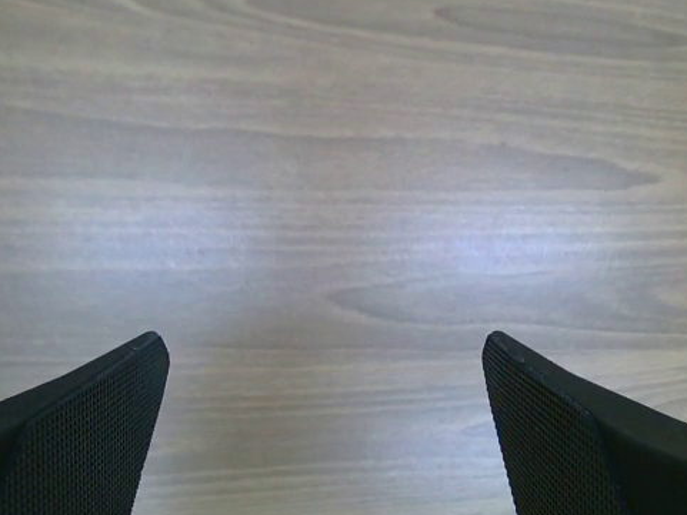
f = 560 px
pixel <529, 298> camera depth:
0.289 m
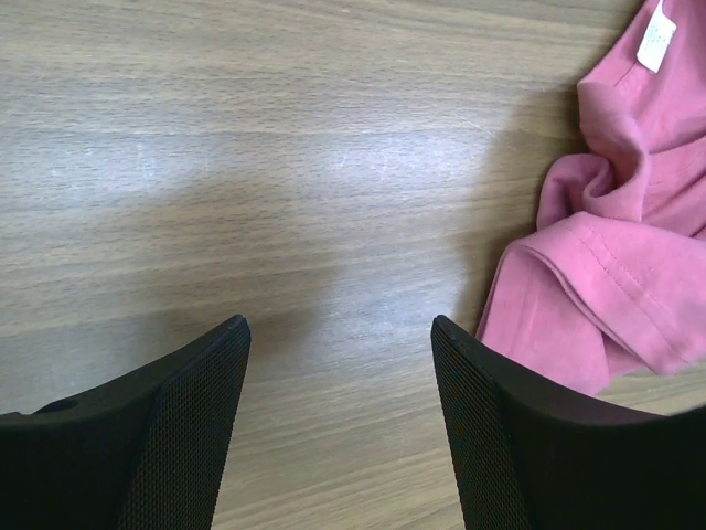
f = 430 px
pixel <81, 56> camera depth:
0.148 m
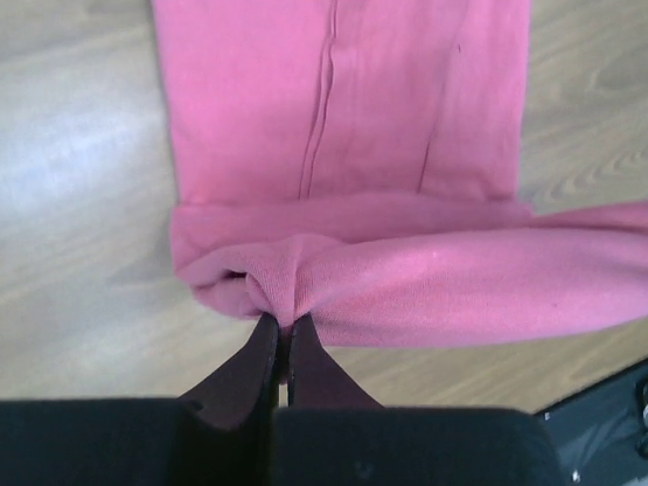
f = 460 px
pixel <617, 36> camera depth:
0.350 m
